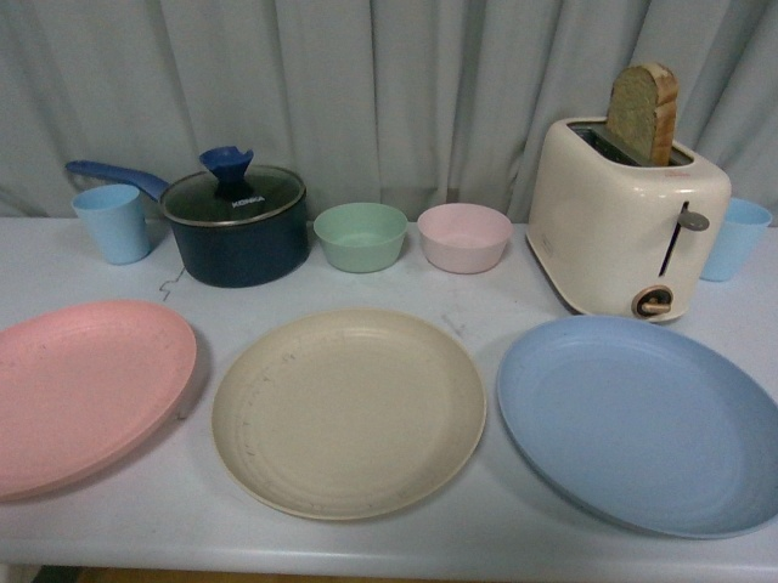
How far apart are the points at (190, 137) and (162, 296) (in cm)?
20.8
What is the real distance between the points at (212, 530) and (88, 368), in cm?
22.0
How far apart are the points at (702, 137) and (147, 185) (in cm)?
70.3
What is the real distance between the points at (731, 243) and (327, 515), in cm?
46.5
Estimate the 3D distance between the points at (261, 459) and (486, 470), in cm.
17.5
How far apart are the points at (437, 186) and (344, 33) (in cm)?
22.2
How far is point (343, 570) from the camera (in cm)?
32.0
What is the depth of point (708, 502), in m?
0.349
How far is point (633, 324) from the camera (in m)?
0.474
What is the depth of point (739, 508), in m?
0.338
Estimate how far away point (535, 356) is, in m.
0.453
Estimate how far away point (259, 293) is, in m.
0.577
